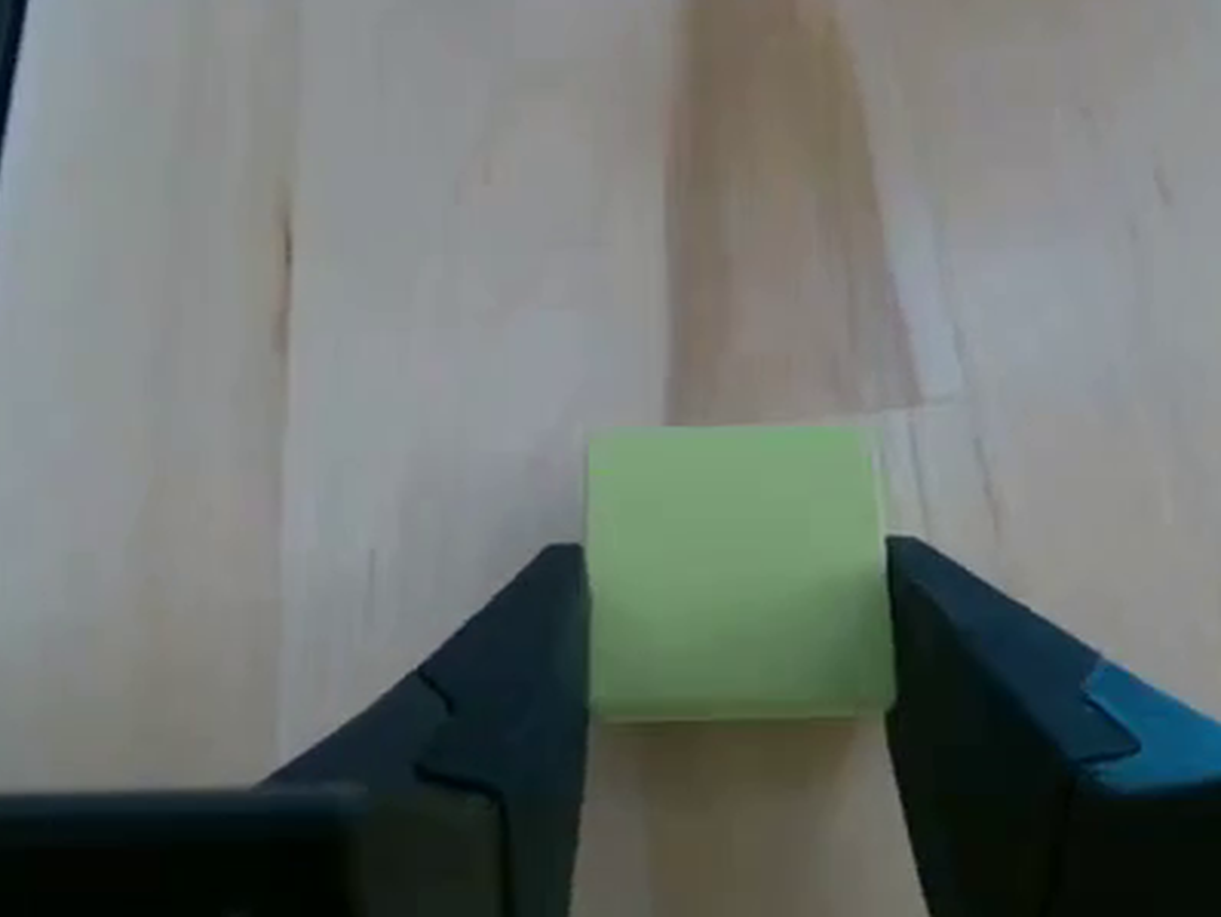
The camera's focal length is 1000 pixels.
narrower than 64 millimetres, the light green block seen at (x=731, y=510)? yes
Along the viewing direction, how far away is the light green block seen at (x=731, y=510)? 0.101 metres
